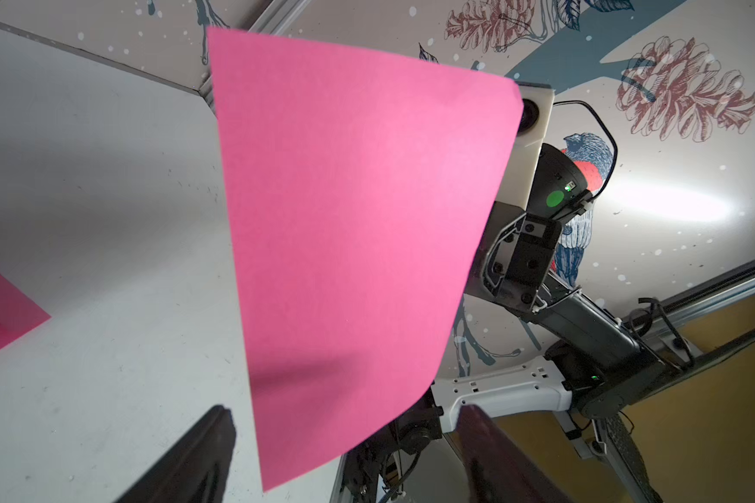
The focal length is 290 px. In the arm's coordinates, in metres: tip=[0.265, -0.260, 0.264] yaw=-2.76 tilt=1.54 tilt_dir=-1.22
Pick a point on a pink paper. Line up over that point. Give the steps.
Pink paper: pixel (367, 142)
Where the gripper would land: below the image
Offset right in the image ≈ -0.056 m
Offset up in the image ≈ 0.019 m
Image right, in the arm's axes = (cos(yaw), sin(yaw)) = (cos(-2.76), sin(-2.76)) = (-0.928, -0.372)
Image up, in the arm's axes = (-sin(yaw), cos(yaw)) = (0.372, -0.928)
Move = offset right * image right + offset up * image up = -0.056 * (-0.928, -0.372) + 0.019 * (0.372, -0.928) = (0.059, 0.003) m
Target = tip + move = (0.265, -0.260) + (0.059, 0.003) = (0.324, -0.257) m
Distance to move = sqrt(0.059^2 + 0.003^2) = 0.059 m
Lined up before moving (within 0.02 m)? 0.059 >= 0.02, so no
